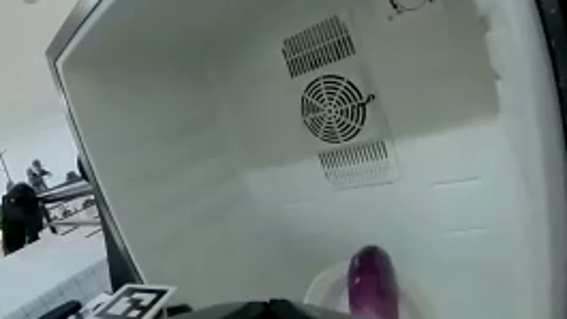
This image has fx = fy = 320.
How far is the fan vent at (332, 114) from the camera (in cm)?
38.3
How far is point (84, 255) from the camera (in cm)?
128.0
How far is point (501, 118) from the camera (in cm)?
26.9
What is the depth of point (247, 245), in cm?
48.1
